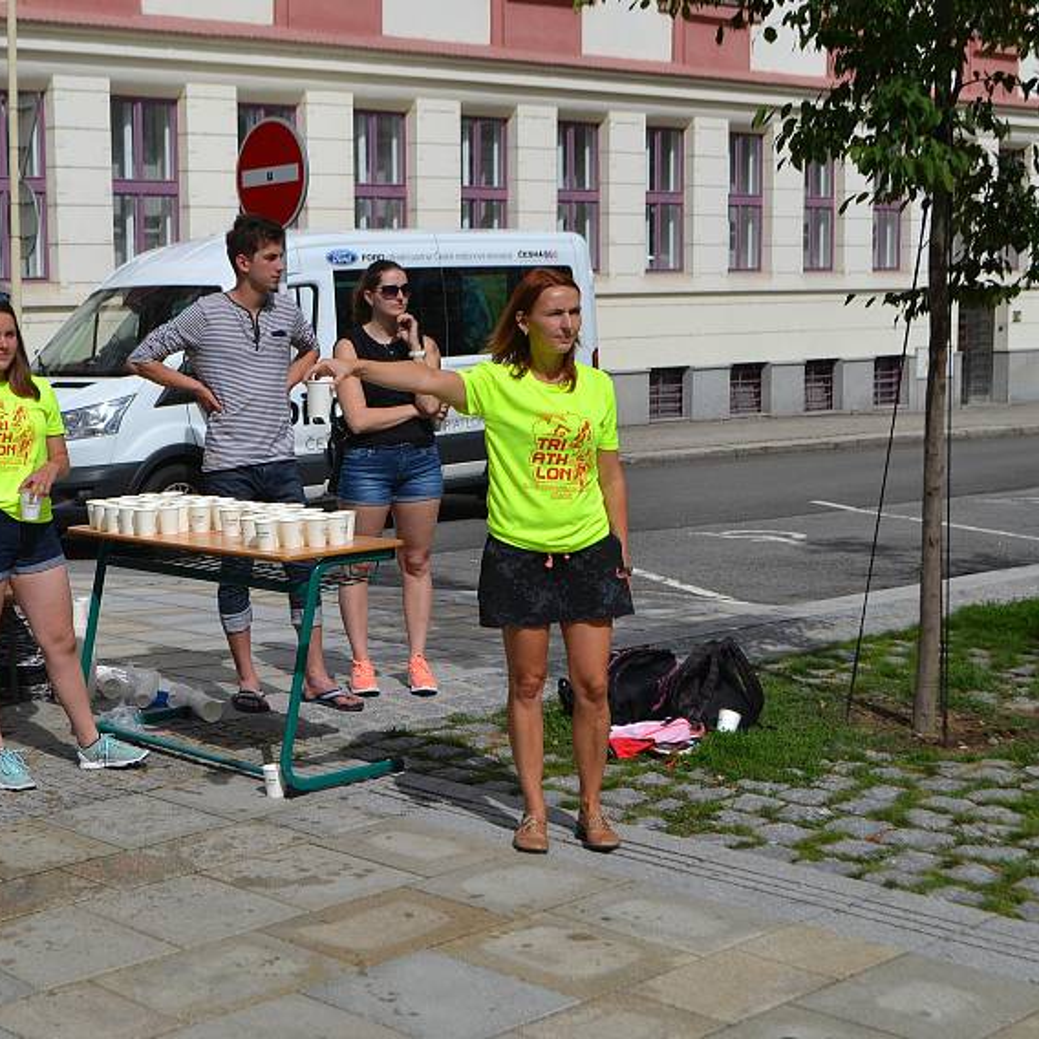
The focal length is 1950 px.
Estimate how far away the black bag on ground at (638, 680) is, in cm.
784.4
